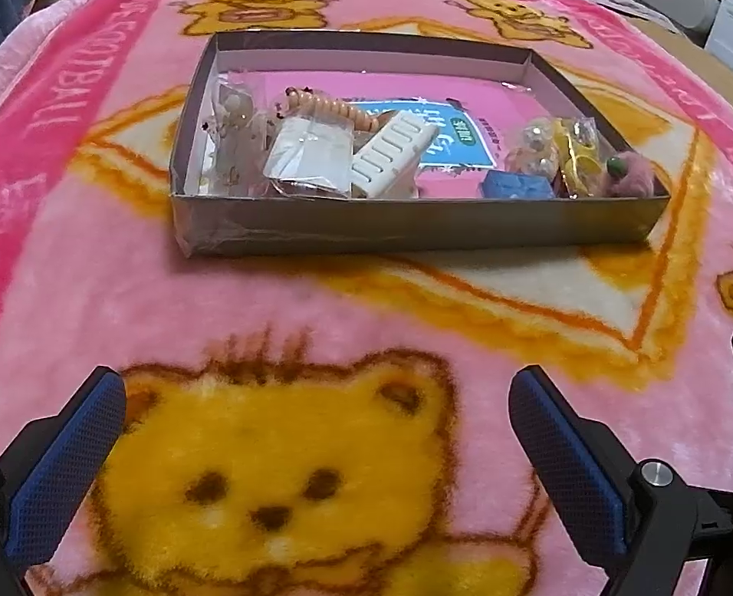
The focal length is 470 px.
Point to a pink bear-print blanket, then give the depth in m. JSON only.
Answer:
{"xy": [24, 308], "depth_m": 0.191}

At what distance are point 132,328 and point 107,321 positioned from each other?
0.047ft

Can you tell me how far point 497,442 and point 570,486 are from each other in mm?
99

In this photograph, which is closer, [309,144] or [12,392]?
[12,392]

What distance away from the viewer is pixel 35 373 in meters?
0.171

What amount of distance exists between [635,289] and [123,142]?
0.353m

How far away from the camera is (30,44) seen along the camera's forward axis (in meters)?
0.345

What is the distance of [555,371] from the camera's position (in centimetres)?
20.7

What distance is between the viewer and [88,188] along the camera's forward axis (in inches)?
10.03

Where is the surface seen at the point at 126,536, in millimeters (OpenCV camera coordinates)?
(-81, 88, 137)

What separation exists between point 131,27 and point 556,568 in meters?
0.592

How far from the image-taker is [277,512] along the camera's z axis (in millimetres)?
155

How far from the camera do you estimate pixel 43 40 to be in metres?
0.363

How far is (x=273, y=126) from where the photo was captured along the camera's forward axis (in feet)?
0.824

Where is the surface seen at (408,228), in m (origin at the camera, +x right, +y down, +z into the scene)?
(0.021, -0.034, 0.233)

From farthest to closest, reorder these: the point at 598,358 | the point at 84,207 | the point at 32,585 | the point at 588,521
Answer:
the point at 84,207
the point at 598,358
the point at 32,585
the point at 588,521

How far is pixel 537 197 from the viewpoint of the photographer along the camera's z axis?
234mm

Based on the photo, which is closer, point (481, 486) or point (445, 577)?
point (445, 577)
